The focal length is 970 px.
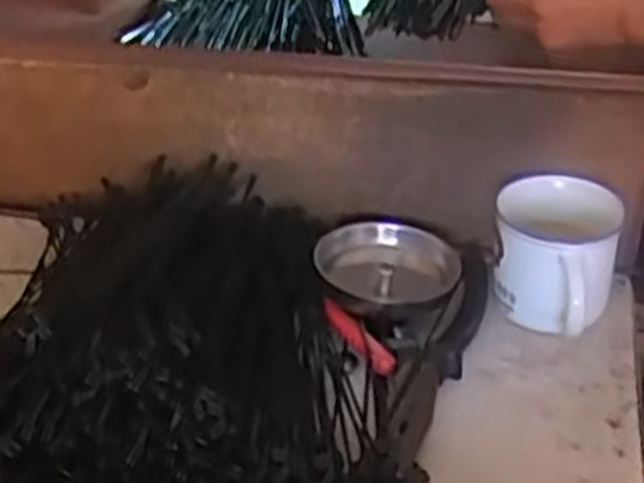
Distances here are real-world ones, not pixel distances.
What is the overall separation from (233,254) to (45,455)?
156 mm

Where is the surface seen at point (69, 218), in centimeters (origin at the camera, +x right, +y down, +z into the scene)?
(-16.3, -1.5, 62.3)

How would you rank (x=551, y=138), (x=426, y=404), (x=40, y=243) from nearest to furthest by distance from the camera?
(x=426, y=404)
(x=551, y=138)
(x=40, y=243)

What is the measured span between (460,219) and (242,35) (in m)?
0.349

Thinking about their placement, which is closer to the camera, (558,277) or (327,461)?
(327,461)

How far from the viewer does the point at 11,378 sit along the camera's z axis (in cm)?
42.8

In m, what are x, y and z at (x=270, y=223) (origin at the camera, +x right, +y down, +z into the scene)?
(-0.031, -0.011, 0.572)

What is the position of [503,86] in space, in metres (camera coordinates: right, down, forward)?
(0.099, -0.084, 0.529)

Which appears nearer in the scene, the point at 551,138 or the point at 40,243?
the point at 551,138

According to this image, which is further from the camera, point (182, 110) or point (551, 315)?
point (182, 110)

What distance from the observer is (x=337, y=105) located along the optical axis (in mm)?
553

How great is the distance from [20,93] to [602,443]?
0.390m

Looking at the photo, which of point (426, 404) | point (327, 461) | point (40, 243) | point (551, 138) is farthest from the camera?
point (40, 243)

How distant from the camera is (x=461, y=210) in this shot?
570 mm

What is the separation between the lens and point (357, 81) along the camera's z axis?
0.545m

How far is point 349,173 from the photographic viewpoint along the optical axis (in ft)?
1.893

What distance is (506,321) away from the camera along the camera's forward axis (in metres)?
0.531

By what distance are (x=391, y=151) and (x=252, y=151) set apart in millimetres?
84

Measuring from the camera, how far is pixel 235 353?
0.466 metres

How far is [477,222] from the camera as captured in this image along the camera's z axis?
571 mm

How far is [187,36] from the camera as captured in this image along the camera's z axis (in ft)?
2.742

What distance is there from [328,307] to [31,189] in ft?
0.771

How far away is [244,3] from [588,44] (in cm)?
29.9
